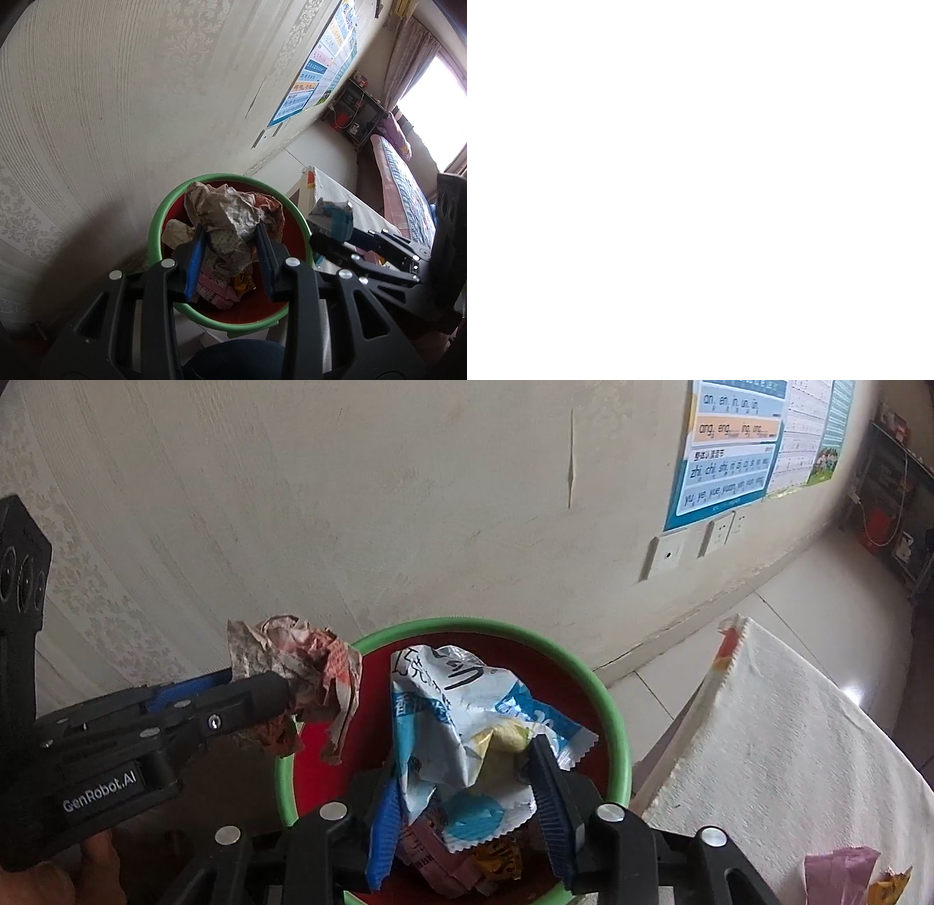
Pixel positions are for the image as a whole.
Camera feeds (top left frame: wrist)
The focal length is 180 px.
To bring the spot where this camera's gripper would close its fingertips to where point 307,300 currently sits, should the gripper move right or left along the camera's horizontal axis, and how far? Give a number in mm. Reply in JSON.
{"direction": "right", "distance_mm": 28}

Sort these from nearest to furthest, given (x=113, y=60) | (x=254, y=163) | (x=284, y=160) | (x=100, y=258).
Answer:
(x=113, y=60), (x=100, y=258), (x=254, y=163), (x=284, y=160)

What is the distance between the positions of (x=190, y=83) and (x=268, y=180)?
0.889 m

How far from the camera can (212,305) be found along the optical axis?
0.287 metres

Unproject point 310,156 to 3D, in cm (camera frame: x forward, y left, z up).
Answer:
(139.0, -65.1, 23.0)

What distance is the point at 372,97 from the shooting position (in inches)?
61.70

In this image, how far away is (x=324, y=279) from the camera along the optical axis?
0.227ft

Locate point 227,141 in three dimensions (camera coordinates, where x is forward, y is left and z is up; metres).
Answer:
(0.440, 0.012, 0.105)

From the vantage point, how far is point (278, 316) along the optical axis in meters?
0.187

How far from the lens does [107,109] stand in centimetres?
13.6

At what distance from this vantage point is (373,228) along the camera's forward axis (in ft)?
1.372

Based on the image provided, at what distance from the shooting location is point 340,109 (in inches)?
77.19

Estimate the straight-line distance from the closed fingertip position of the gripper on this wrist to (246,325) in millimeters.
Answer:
146

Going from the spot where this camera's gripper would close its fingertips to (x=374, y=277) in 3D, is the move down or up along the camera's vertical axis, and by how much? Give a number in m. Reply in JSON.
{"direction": "down", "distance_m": 0.031}

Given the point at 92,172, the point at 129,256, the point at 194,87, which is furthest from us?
the point at 129,256

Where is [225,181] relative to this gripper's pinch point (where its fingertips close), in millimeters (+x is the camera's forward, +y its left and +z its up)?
(168, 11, 40)

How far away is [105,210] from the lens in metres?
0.240

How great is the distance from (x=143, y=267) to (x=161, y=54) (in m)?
0.628

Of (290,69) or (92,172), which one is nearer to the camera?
(92,172)

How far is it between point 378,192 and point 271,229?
128.9 centimetres

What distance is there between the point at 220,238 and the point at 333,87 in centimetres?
160.3

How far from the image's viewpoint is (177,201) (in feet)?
0.803

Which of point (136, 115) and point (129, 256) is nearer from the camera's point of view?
point (136, 115)

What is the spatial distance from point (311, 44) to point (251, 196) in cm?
48.0

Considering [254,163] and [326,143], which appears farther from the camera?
[326,143]

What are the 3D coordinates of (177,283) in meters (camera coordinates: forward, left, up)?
(0.066, 0.024, -0.043)

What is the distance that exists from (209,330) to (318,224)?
63.0 cm
